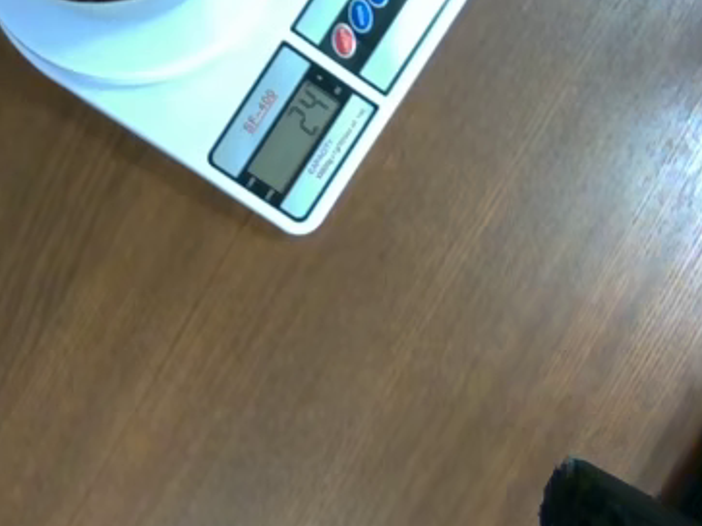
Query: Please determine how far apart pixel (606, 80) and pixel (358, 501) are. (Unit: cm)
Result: approx. 24.5 centimeters
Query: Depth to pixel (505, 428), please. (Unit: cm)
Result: approx. 32.7 centimeters
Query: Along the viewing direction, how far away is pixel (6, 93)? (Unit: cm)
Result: approx. 29.9 centimeters
